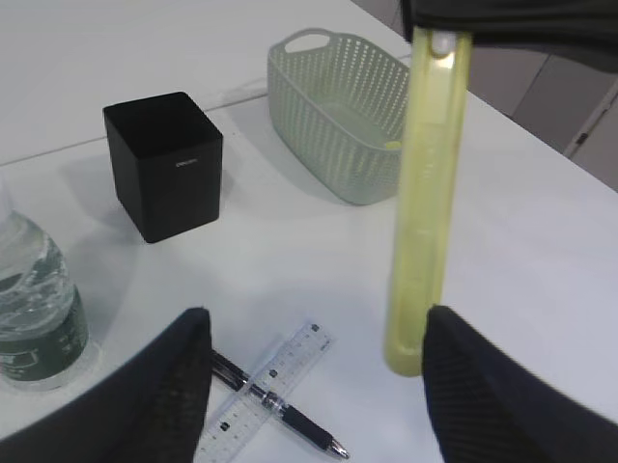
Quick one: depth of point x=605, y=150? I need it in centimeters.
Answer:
roughly 168.3 cm
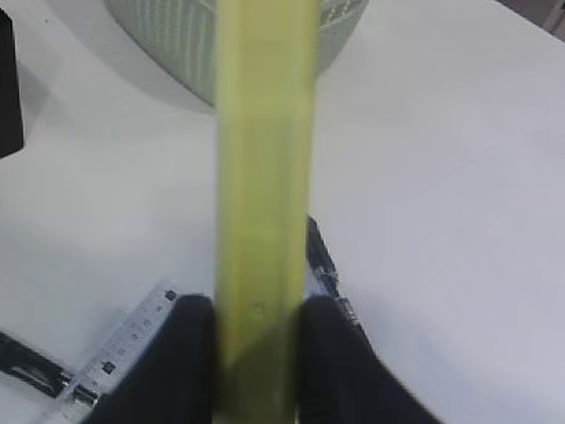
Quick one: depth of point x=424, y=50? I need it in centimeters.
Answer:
roughly 60.2 cm
